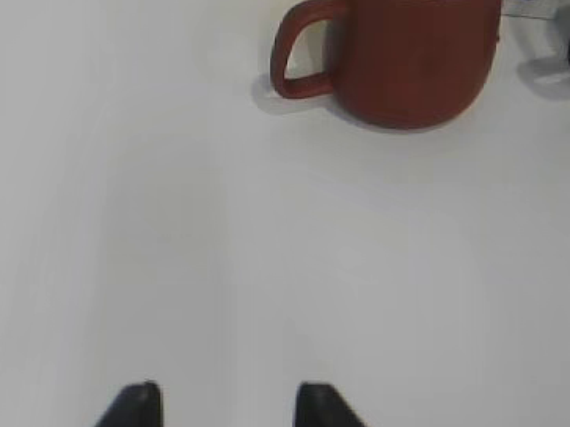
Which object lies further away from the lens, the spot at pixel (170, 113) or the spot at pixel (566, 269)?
spot at pixel (170, 113)

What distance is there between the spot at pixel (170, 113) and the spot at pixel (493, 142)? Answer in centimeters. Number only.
17.5

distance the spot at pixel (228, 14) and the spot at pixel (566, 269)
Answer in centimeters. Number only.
26.2

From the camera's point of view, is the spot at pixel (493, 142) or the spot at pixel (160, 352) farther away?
spot at pixel (493, 142)

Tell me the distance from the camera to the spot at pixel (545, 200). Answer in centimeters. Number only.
39.3

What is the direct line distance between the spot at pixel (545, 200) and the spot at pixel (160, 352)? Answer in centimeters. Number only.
20.3

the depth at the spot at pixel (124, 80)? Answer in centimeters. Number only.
45.2

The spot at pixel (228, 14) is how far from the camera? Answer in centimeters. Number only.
50.1

